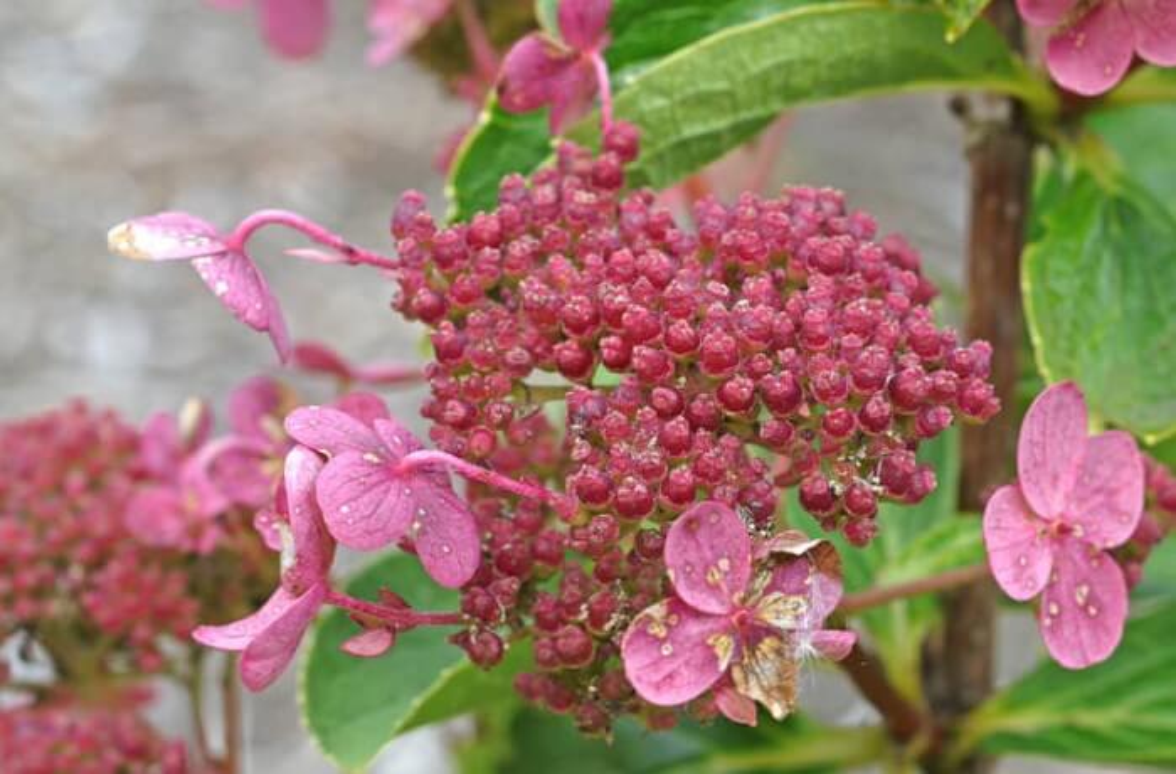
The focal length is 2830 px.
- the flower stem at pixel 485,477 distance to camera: 308 mm.
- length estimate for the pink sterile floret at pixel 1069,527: 32 mm.
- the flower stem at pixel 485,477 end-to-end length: 19 mm.
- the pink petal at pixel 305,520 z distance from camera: 306 mm.
